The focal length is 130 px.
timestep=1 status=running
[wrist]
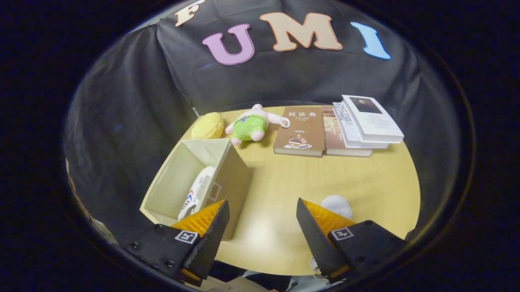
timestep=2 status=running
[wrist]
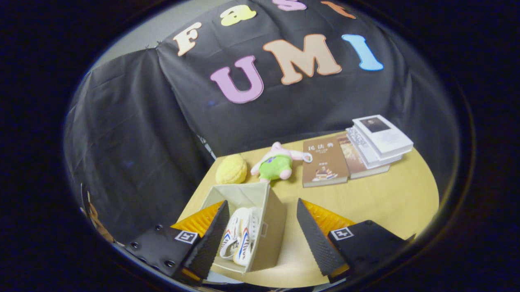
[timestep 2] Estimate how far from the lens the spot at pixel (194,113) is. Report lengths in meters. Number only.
0.869
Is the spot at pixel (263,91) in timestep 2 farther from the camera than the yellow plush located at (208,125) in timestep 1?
Yes
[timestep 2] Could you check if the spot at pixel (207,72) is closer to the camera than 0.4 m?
No
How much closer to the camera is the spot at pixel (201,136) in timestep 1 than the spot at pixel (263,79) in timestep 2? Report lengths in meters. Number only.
0.146
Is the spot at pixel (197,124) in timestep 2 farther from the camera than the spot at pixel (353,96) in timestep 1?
Yes
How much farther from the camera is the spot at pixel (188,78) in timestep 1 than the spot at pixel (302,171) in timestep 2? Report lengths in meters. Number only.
0.196
